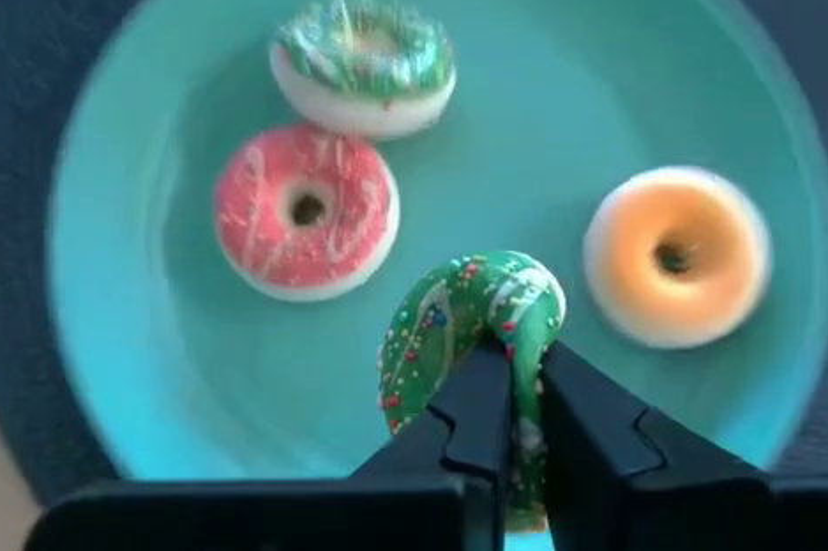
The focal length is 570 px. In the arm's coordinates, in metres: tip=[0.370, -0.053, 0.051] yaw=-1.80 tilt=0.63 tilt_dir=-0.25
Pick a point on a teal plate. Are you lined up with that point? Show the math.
Teal plate: at (127, 170)
Spot straight below the gripper: (507, 373)
Error right in the image ≈ -0.101 m
Error up in the image ≈ 0.050 m
Image right, in the arm's axes = (cos(yaw), sin(yaw)) = (cos(-1.80), sin(-1.80)) = (-0.227, -0.974)
Image up, in the arm's axes = (-sin(yaw), cos(yaw)) = (0.974, -0.227)
Move = error right × image right + error up × image up = -0.101 × (-0.227, -0.974) + 0.050 × (0.974, -0.227) = (0.072, 0.087) m
Target = tip + move = (0.370, -0.053) + (0.072, 0.087) = (0.442, 0.034) m
Distance to move = √(0.072² + 0.087²) = 0.113 m
Lined up (within 0.02 m)? 0.113 ≥ 0.02, so no
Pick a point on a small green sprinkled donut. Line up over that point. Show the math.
Small green sprinkled donut: at (470, 338)
Spot straight below the gripper: (507, 373)
Error right in the image ≈ -0.011 m
Error up in the image ≈ 0.002 m
Image right, in the arm's axes = (cos(yaw), sin(yaw)) = (cos(-1.80), sin(-1.80)) = (-0.227, -0.974)
Image up, in the arm's axes = (-sin(yaw), cos(yaw)) = (0.974, -0.227)
Move = error right × image right + error up × image up = -0.011 × (-0.227, -0.974) + 0.002 × (0.974, -0.227) = (0.004, 0.010) m
Target = tip + move = (0.370, -0.053) + (0.004, 0.010) = (0.374, -0.043) m
Distance to move = √(0.004² + 0.010²) = 0.011 m
Lined up before moving (within 0.02 m)? 0.011 < 0.02, so yes
